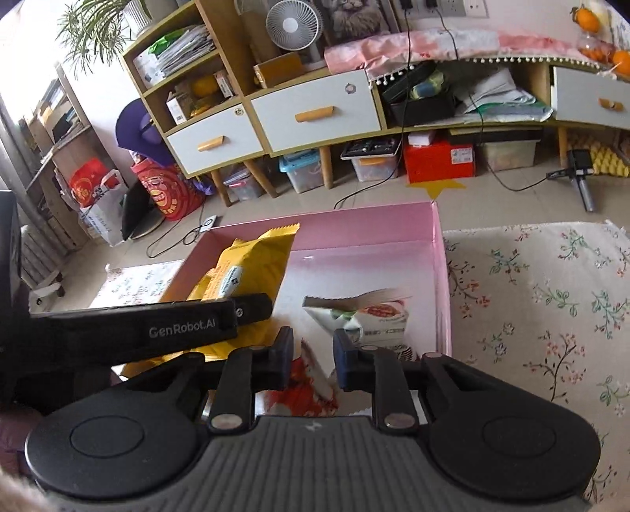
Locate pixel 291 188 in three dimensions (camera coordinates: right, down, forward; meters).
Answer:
(-0.083, -0.312, 1.117)

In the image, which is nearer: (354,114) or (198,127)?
(354,114)

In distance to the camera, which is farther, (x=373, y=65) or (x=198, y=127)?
(x=198, y=127)

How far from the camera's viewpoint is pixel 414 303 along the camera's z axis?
8.74 inches

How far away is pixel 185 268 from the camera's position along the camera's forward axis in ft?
0.96

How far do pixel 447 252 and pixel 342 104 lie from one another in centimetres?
68.1

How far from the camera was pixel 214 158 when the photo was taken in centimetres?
98.4

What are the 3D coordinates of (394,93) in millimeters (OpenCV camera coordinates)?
(226, -479, 681)

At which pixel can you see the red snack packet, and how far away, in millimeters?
(303, 389), 119 millimeters

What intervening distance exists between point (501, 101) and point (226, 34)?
0.84 metres

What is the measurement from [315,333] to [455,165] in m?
0.81

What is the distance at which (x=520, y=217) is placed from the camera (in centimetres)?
64.1

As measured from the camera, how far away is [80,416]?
1.77 inches

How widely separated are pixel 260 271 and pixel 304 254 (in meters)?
0.11

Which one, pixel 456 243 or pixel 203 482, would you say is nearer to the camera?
pixel 203 482

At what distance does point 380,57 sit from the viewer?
624mm

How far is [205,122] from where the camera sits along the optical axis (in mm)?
870

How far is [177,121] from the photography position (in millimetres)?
904
